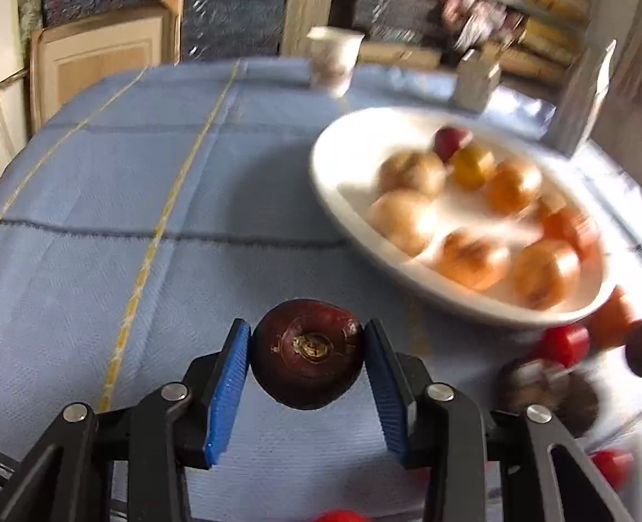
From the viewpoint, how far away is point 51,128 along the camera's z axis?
281mm

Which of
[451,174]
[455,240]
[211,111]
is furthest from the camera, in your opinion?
[211,111]

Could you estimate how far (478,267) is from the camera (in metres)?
0.17

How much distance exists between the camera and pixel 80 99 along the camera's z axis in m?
0.35

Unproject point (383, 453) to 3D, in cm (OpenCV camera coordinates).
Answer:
(2.9, 8.7, 13.4)

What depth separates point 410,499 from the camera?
118 millimetres

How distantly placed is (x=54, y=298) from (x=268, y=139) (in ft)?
0.78

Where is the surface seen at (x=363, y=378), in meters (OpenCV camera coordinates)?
(0.021, 0.057, 0.159)

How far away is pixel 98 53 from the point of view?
0.85 meters

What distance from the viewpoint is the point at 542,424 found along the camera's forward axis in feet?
0.20

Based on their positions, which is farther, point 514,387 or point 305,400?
point 514,387

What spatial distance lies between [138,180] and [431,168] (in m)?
0.23

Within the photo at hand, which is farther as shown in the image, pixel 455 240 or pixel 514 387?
pixel 455 240

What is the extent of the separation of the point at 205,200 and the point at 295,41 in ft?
3.84

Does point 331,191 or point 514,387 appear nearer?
point 514,387

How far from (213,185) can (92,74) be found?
3.803ft

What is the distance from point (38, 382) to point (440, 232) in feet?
0.89

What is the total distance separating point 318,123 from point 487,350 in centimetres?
28.5

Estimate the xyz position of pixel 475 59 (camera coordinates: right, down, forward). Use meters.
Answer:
(0.235, -0.295, 0.402)

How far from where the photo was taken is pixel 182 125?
12.43 inches

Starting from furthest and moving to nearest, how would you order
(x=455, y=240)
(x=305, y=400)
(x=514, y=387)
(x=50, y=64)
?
(x=50, y=64) > (x=455, y=240) > (x=514, y=387) > (x=305, y=400)

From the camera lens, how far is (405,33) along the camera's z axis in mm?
1072

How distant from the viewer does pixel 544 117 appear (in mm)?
518
